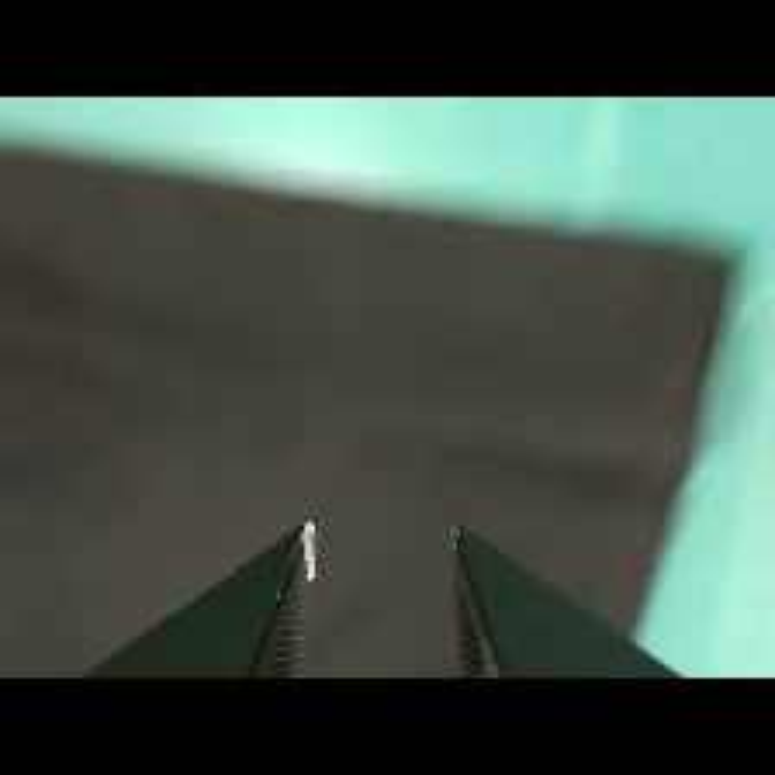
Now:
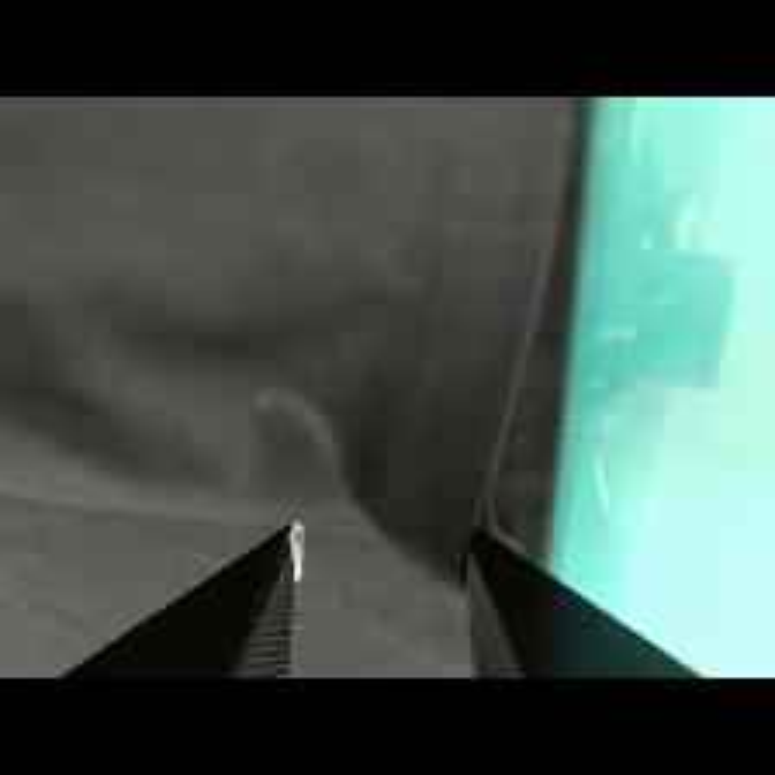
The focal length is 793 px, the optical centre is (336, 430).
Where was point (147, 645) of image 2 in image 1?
on the gripper
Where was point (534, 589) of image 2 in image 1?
on the gripper
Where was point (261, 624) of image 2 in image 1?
on the gripper
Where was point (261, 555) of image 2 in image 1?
on the gripper
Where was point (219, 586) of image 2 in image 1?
on the gripper
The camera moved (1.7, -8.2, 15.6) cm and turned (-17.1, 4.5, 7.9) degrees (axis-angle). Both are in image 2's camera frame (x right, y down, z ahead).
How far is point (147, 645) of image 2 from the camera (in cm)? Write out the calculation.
Match in image 1: it moves with the camera, so can't triangulate
Depth ≈ 11.2 cm
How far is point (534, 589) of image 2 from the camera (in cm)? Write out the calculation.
Match in image 1: it moves with the camera, so can't triangulate
Depth ≈ 13.2 cm
